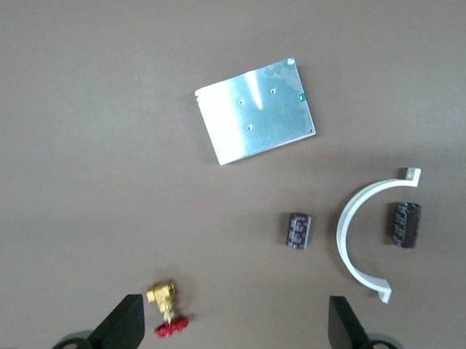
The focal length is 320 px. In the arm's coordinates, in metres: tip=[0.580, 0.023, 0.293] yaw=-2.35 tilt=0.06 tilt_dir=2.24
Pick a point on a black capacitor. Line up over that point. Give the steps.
Black capacitor: at (298, 230)
Where the gripper would land: (250, 207)
Offset right in the picture ≈ 0.066 m
Offset up in the picture ≈ -0.029 m
Picture right, in the arm's axes = (cos(yaw), sin(yaw)) = (cos(-2.35), sin(-2.35)) = (-0.703, -0.711)
Picture up, in the arm's axes = (-sin(yaw), cos(yaw)) = (0.711, -0.703)
Move = offset right × picture right + offset up × picture up = 0.066 × (-0.703, -0.711) + (-0.029) × (0.711, -0.703) = (-0.067, -0.027) m
Target = tip + move = (0.580, 0.023) + (-0.067, -0.027) = (0.513, -0.004) m
Distance to move = √((-0.067)² + (-0.027)²) = 0.072 m
Already lined up (within 0.02 m)? 0.072 ≥ 0.02, so no
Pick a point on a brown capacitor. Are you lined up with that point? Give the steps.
Brown capacitor: at (405, 224)
Where the gripper would land: (250, 207)
Offset right in the picture ≈ 0.216 m
Offset up in the picture ≈ -0.023 m
Picture right, in the arm's axes = (cos(yaw), sin(yaw)) = (cos(-2.35), sin(-2.35)) = (-0.703, -0.711)
Picture up, in the arm's axes = (-sin(yaw), cos(yaw)) = (0.711, -0.703)
Move = offset right × picture right + offset up × picture up = 0.216 × (-0.703, -0.711) + (-0.023) × (0.711, -0.703) = (-0.168, -0.137) m
Target = tip + move = (0.580, 0.023) + (-0.168, -0.137) = (0.412, -0.114) m
Distance to move = √((-0.168)² + (-0.137)²) = 0.217 m
Lined up (within 0.02 m)? 0.217 ≥ 0.02, so no
